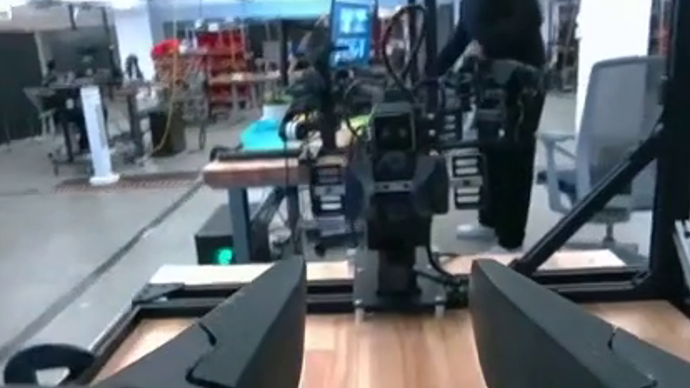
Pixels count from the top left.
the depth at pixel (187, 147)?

558 cm

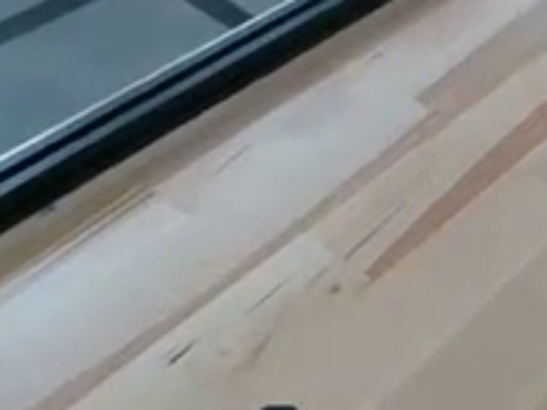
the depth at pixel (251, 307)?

40 cm

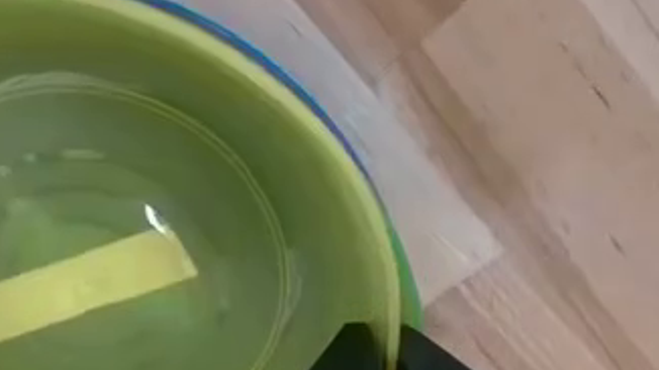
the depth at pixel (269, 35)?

14 cm

